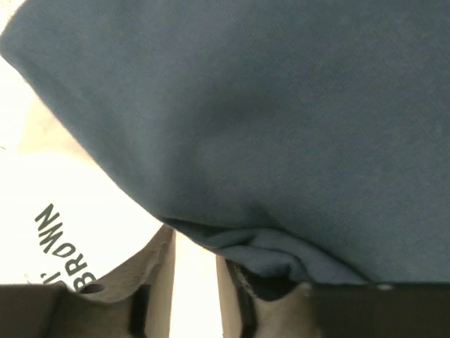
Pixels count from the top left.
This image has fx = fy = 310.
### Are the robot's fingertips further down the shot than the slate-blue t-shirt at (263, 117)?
yes

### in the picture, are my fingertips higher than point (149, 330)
yes

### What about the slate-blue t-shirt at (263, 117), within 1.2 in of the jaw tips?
no

